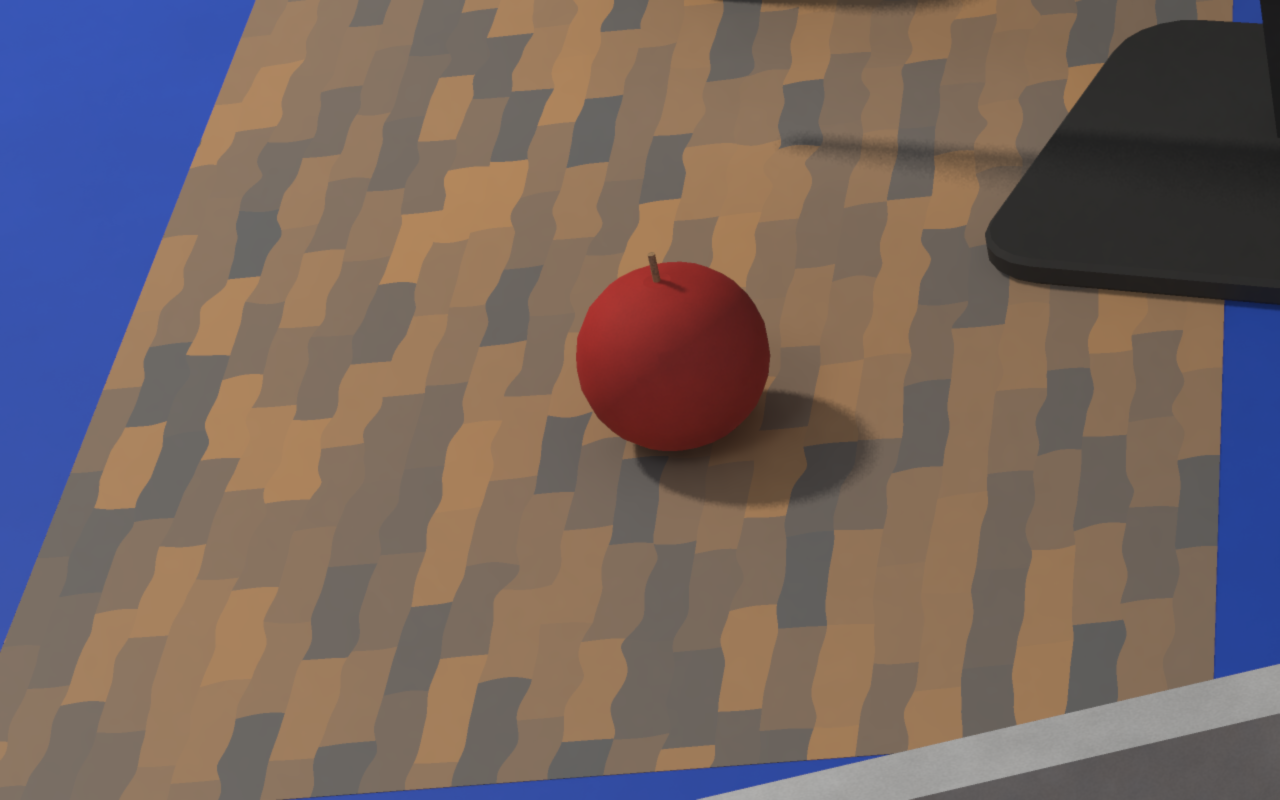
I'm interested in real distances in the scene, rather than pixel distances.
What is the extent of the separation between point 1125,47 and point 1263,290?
0.585 ft

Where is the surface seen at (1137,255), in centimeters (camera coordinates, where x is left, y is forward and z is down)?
(-16.8, 157.5, -4.9)

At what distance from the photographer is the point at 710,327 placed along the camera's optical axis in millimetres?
1511

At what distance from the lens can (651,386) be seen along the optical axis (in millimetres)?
1509

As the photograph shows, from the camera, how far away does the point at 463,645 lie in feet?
4.829

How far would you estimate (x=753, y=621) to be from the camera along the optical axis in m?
1.454

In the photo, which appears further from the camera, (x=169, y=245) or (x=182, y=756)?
(x=169, y=245)

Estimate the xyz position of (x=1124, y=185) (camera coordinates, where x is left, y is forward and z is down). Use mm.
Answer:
(-168, 1616, -74)

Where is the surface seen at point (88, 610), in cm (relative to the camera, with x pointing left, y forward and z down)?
(18.0, 152.9, 6.9)

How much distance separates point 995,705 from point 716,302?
0.628ft

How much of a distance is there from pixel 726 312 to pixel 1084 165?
18.1 centimetres

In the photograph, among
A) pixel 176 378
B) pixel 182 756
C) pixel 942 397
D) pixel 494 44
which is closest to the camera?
pixel 182 756

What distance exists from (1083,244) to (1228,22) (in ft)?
0.506

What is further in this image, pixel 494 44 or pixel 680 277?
pixel 494 44

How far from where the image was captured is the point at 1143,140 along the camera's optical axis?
5.379 ft

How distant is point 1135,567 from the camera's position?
1440 mm

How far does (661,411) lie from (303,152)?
30.5 centimetres

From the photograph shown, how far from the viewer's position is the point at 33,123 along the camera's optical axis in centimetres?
183.1

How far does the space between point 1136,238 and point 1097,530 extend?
0.159 meters

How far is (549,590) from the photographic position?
1489mm

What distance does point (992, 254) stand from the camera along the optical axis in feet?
5.248

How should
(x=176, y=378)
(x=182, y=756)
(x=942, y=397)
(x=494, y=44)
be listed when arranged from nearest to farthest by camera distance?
1. (x=182, y=756)
2. (x=942, y=397)
3. (x=176, y=378)
4. (x=494, y=44)
